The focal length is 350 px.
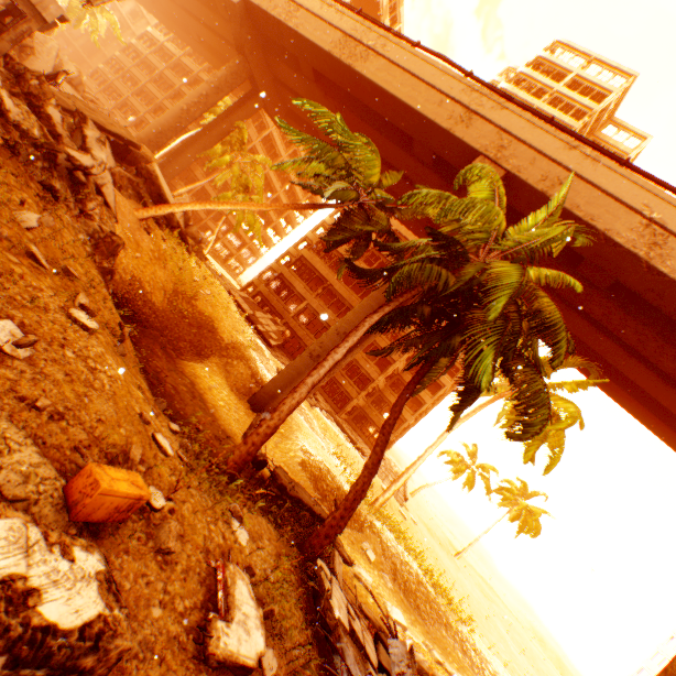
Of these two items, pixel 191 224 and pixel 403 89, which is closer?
pixel 403 89

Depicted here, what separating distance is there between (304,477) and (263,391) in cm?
519

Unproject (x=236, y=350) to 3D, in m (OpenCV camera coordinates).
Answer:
(-6.29, 0.78, 21.67)

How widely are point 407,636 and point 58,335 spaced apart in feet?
48.8

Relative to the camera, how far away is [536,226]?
1079 centimetres

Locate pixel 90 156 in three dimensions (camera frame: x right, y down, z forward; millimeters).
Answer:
(-6753, -4943, 9525)

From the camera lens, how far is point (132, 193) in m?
16.2

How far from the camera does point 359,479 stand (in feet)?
31.0

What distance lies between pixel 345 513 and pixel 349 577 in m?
6.40

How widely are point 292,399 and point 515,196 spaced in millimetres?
16367

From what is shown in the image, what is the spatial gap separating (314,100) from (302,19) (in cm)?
517

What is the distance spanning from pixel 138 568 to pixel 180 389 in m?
9.84

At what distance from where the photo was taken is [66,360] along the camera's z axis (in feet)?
15.3

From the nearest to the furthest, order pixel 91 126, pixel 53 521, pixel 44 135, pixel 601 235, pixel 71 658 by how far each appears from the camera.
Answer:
pixel 71 658, pixel 53 521, pixel 44 135, pixel 91 126, pixel 601 235

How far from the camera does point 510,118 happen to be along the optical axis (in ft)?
57.9

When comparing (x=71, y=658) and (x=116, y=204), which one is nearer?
(x=71, y=658)

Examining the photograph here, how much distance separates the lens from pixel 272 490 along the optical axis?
11587 millimetres

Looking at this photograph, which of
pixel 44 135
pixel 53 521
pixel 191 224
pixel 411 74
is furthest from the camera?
pixel 191 224

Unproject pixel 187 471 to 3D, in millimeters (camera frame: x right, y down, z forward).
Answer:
(-2436, 2166, 5707)

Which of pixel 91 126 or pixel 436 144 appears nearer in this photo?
pixel 91 126

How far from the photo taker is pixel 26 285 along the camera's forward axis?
494 cm

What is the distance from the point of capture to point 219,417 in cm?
1497

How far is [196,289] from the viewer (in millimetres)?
19204
